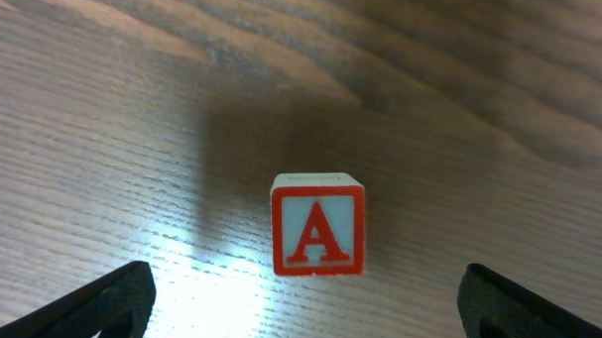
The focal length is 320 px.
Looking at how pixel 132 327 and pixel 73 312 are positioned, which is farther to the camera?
pixel 132 327

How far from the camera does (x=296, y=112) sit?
5.02 inches

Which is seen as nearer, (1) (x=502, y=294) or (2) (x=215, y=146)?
(1) (x=502, y=294)

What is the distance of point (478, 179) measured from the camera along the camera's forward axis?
0.437 feet

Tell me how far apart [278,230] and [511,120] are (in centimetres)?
10.6

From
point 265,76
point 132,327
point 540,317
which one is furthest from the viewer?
point 265,76

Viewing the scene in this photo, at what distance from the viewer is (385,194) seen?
0.133 meters

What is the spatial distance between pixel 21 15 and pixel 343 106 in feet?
0.414

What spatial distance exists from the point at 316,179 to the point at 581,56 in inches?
4.76

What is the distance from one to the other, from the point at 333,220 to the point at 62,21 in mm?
125

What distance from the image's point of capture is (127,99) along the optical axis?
125 millimetres

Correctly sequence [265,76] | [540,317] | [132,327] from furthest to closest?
[265,76]
[132,327]
[540,317]

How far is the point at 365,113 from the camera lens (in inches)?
5.06

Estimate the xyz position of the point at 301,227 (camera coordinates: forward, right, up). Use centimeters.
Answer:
(10.2, 0.0, -1.8)

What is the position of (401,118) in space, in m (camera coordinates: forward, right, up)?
(0.129, 0.040, 0.020)

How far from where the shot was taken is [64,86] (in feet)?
0.405

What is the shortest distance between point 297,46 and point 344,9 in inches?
0.92

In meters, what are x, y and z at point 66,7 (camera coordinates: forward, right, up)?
(0.120, -0.088, 0.061)

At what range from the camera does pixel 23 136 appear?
0.125m

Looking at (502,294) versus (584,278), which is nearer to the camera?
(502,294)

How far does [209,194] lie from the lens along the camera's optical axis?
0.130 m

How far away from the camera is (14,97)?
123 mm

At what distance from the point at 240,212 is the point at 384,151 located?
0.208ft
